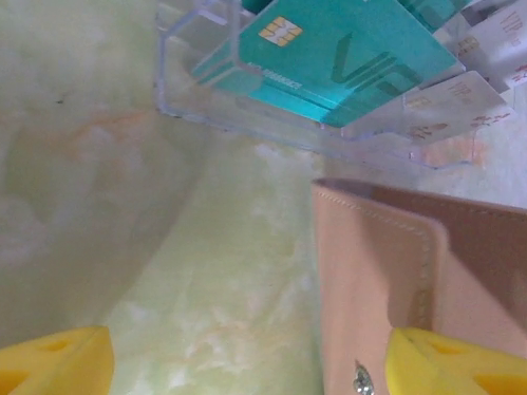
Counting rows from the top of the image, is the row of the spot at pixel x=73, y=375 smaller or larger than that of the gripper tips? Larger.
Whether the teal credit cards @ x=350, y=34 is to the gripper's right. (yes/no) Yes.
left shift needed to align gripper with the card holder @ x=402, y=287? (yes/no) No.
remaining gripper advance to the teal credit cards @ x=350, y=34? Approx. 6.3 cm.
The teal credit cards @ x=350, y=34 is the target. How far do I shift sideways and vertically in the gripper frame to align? 2.9 cm right, 5.3 cm up.
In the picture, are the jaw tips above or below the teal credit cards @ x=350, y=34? Below.
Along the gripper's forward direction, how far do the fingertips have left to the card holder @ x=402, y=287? Approx. 1.2 cm.
